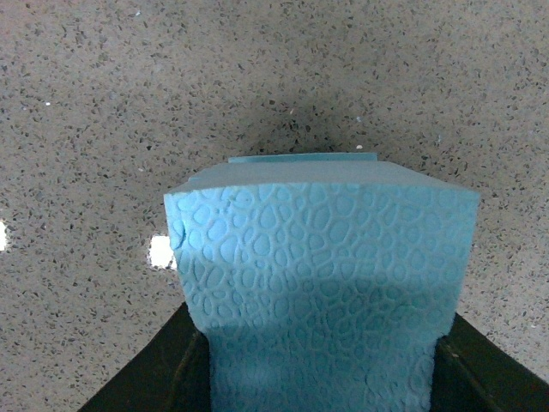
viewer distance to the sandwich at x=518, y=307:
not found
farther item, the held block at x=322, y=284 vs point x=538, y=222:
point x=538, y=222
